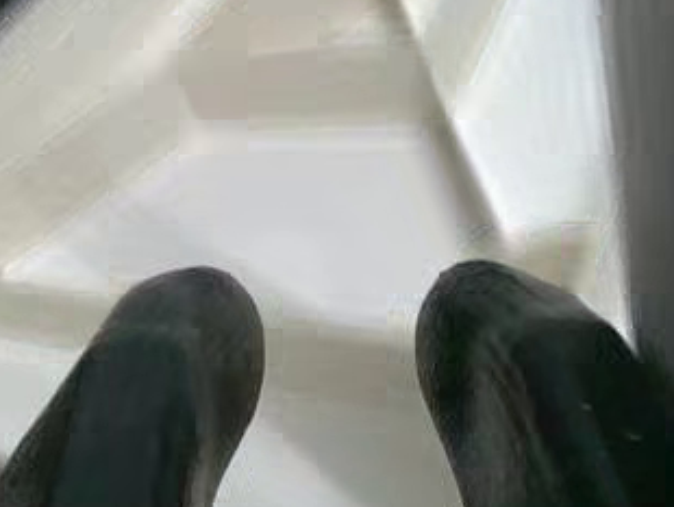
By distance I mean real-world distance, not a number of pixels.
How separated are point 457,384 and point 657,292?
0.067 feet

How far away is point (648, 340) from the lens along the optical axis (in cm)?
7.8

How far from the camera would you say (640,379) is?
0.071 m

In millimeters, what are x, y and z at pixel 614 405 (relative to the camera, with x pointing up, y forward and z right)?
(-12, 68, 21)

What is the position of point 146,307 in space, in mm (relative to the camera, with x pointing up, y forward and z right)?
(-5, 82, -18)

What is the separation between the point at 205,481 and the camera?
70mm

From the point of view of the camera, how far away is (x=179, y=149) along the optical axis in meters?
0.299

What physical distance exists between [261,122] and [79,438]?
23.4 centimetres

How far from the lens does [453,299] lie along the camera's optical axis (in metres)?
0.091

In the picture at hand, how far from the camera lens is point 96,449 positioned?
0.063 m

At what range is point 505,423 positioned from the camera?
74 mm

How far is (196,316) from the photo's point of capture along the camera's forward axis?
0.083m

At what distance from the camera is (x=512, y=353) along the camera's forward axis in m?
0.076

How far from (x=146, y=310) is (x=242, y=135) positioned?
215 mm

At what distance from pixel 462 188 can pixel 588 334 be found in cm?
15.7

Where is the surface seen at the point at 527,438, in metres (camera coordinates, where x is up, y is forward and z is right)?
(-0.014, 0.070, 0.015)
